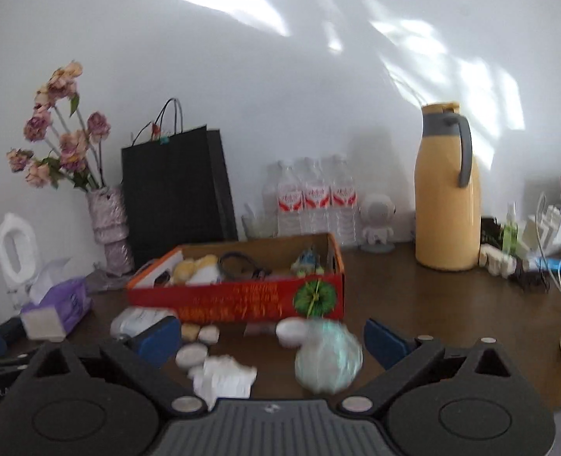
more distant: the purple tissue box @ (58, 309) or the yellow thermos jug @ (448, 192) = The yellow thermos jug
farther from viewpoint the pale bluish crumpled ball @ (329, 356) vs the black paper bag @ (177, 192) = The black paper bag
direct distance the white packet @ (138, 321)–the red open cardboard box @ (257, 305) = 16.4cm
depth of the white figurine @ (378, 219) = 62.2cm
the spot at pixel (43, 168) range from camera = 53.1cm
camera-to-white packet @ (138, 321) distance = 33.8cm
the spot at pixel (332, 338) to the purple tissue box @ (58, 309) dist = 43.5cm
